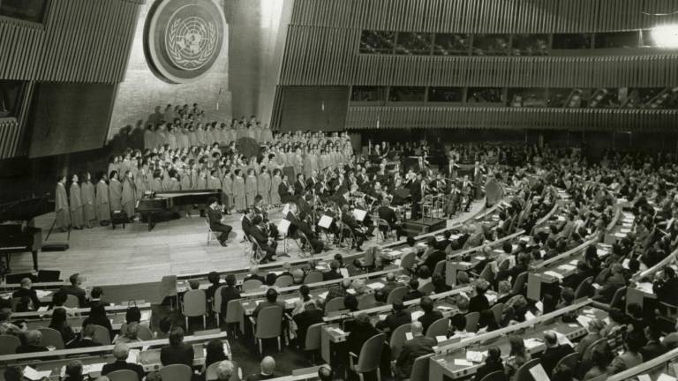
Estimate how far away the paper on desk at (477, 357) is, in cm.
687.5
